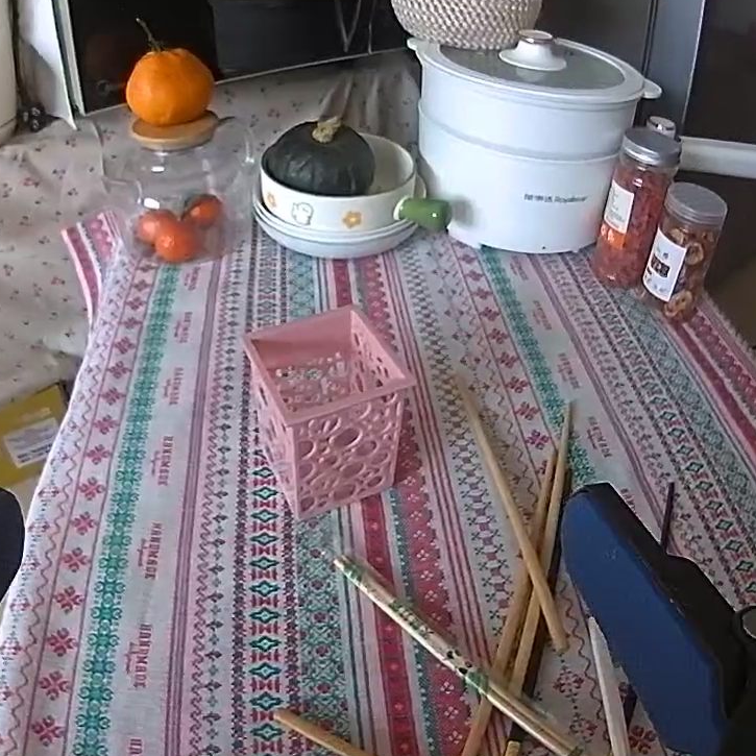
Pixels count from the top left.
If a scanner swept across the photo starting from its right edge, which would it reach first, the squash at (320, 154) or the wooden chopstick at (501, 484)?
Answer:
the wooden chopstick
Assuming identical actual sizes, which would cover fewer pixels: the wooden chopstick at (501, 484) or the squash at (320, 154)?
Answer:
the squash
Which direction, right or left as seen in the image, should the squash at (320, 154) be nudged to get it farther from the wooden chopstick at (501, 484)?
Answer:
left
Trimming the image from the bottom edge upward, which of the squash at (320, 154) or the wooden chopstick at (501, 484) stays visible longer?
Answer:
the squash
